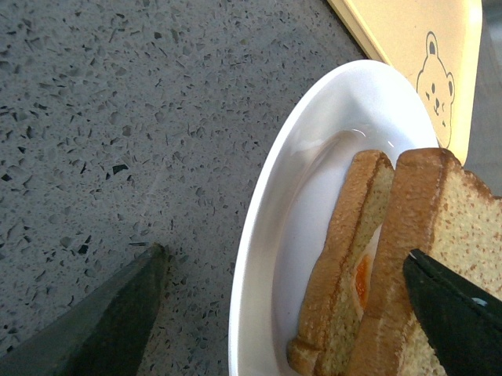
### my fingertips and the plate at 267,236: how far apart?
10 mm

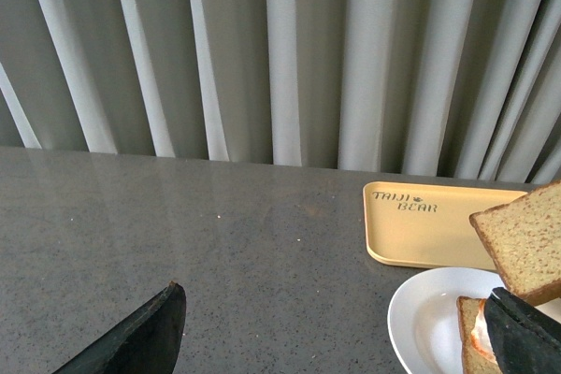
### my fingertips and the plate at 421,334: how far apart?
317 mm

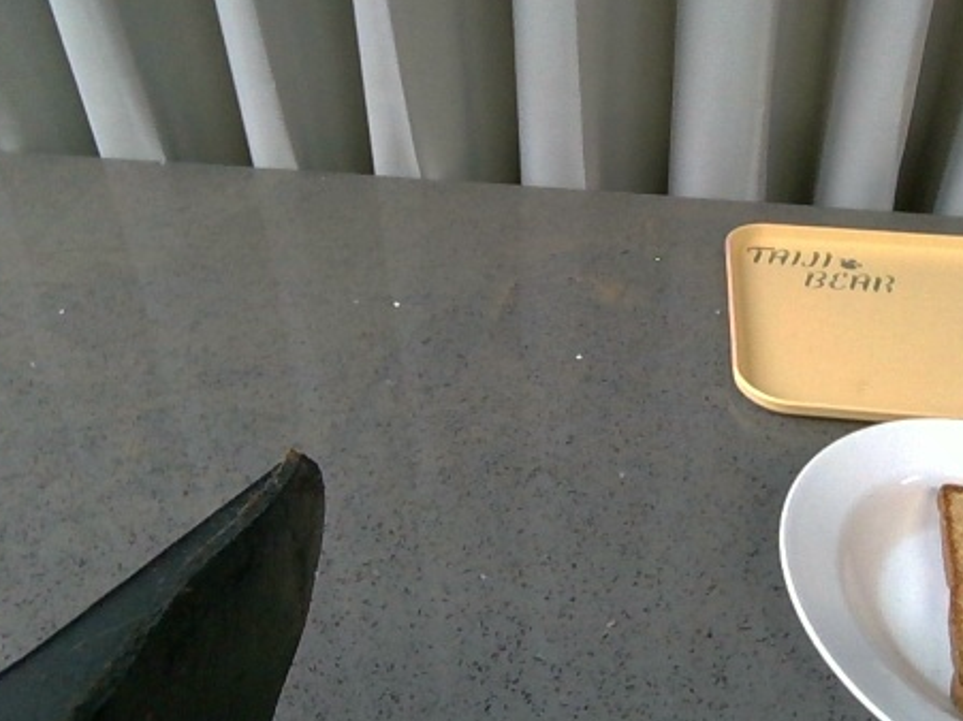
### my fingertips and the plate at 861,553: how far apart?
326 mm

